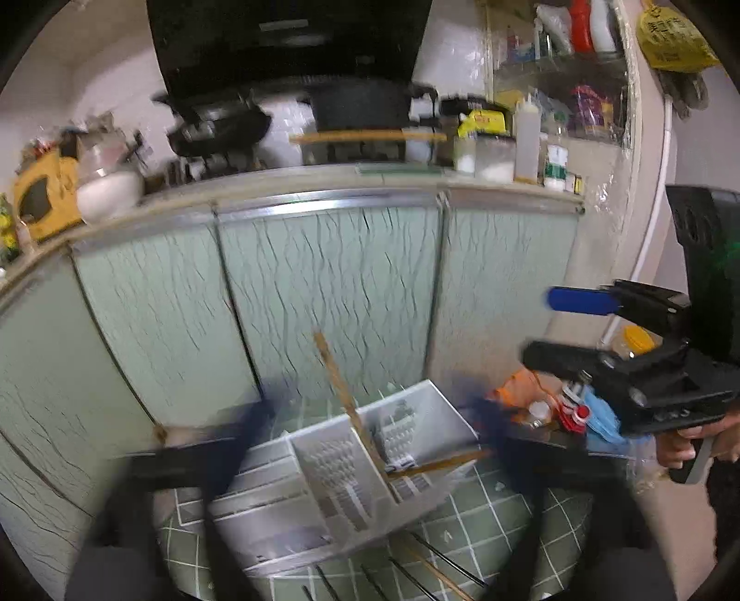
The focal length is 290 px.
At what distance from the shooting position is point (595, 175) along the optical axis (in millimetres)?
500

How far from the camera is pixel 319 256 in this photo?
547 mm

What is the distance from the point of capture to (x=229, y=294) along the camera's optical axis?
547mm

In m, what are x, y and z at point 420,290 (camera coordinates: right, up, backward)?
(0.110, 0.040, -0.624)

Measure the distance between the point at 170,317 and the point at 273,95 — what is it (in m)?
0.828

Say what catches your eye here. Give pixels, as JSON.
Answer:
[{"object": "dark hood", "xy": [286, 42]}]

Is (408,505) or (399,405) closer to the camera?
(408,505)

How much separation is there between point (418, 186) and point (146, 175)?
2.292 feet

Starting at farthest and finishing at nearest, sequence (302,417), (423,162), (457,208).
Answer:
1. (423,162)
2. (457,208)
3. (302,417)

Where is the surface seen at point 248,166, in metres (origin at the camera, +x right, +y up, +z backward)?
(-0.356, 0.414, -0.701)

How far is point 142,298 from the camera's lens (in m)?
0.501

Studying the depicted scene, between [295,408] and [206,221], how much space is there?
385 mm

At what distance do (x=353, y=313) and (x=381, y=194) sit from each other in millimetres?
264

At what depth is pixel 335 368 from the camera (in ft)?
0.683

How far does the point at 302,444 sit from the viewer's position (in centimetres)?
20.8

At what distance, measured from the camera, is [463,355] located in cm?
74.6

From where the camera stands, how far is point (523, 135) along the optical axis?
0.548 meters

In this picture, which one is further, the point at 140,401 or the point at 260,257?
the point at 140,401
